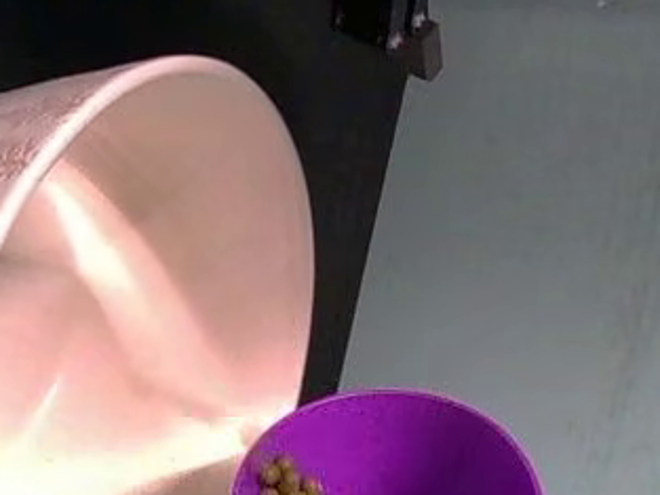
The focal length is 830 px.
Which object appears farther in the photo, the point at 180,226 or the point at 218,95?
the point at 180,226

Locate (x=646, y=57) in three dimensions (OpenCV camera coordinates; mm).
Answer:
(291, -175, 763)

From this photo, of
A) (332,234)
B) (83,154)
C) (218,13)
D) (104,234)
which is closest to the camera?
(83,154)

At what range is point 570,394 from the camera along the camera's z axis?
2.384 feet

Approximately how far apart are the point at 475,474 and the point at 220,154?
101mm

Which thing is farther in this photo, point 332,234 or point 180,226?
point 332,234

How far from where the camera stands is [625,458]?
0.701 metres

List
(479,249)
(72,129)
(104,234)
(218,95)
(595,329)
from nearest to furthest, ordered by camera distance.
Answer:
1. (72,129)
2. (218,95)
3. (104,234)
4. (595,329)
5. (479,249)

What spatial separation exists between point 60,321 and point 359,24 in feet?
0.388

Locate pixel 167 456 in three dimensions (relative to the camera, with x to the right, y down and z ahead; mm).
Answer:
(-46, 59, 233)

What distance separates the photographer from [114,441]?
23.5cm

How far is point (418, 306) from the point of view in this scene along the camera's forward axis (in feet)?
2.590

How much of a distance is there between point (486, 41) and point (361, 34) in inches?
25.33

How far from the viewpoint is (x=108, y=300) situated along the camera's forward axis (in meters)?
0.245

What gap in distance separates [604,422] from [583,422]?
1.7cm

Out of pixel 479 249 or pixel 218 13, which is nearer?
pixel 218 13

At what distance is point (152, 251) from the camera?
240 millimetres

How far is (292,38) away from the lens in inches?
14.55

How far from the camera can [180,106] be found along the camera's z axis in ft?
0.606

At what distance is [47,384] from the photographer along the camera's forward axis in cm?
23.6

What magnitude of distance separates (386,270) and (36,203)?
1.978ft

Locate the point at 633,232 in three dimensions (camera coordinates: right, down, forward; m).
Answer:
(0.269, -0.013, 0.735)

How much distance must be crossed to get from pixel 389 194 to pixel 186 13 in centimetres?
54.2
